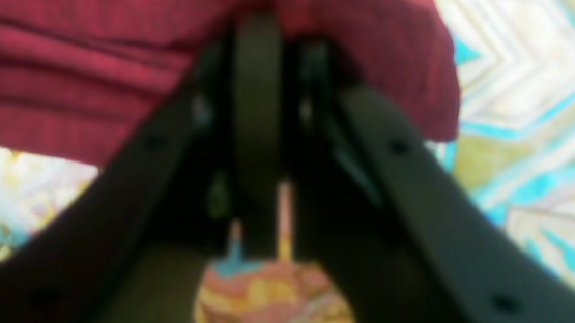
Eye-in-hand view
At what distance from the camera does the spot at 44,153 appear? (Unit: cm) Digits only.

16.8

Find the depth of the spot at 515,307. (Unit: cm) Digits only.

6.0

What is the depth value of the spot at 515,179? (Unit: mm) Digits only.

143

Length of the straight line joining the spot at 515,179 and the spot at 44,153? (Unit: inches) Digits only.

5.2

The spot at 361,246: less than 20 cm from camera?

Yes.

